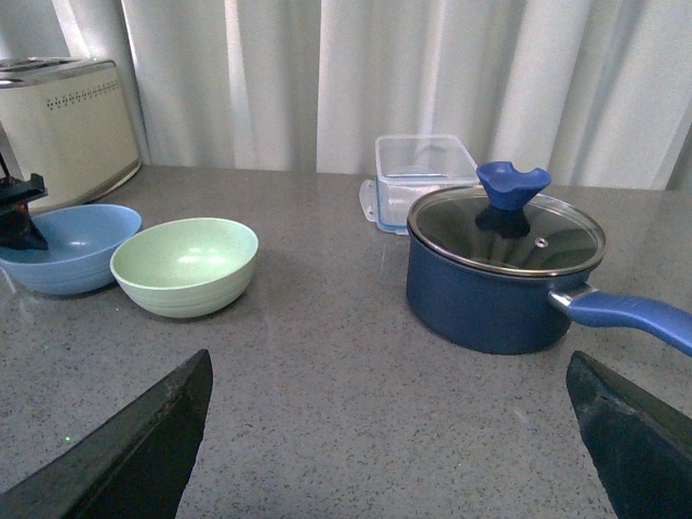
**Question:** Give me the range from the camera to the point at (157, 42). A rough figure will do.
**Answer:** 67 centimetres.

**Question:** Estimate how far the point at (24, 302) lies from the point at (193, 487) in the physical scene. A rough figure will do.
**Answer:** Best guess: 30 centimetres.

**Question:** depth from camera for the point at (24, 302)
A rough figure will do.
**Answer:** Estimated at 43 centimetres.

**Question:** which one closer to camera, the point at (288, 361) or the point at (193, 487)?
**Answer:** Closer: the point at (193, 487)

**Question:** What's the extra depth of the point at (642, 142) beyond the point at (384, 447)? A rough figure will do.
**Answer:** The point at (642, 142) is 39 centimetres farther back.

**Question:** Camera distance of the point at (105, 222)? A rough figure will do.
**Answer:** The camera is 50 centimetres from the point at (105, 222).

**Question:** Give the 3D distance separating the point at (384, 447) and the point at (157, 42). A rough figure will do.
**Answer:** It comes to 69 centimetres.

